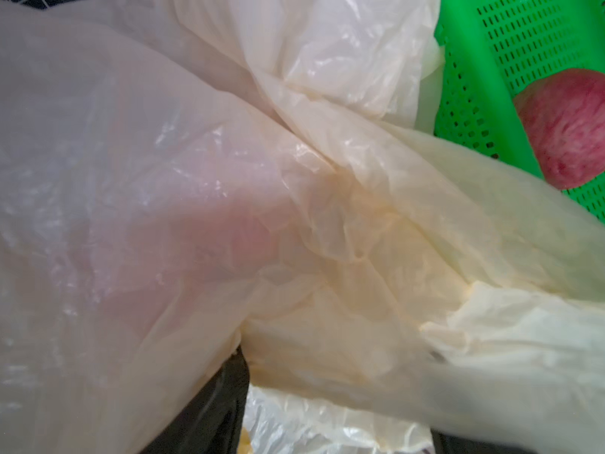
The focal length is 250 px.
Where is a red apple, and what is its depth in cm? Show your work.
Pixel: (579, 130)
Endpoints: (561, 71), (604, 171)
Apparent size = sqrt((604 - 561)^2 + (171 - 71)^2) = 109 px
Actual size ≈ 6.6 cm
Depth = focal length * actual size / apparent size = 250 * 6.6 / 109 = 15.1 cm
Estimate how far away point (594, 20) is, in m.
0.25
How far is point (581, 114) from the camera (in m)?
0.16
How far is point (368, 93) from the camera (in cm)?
11.4
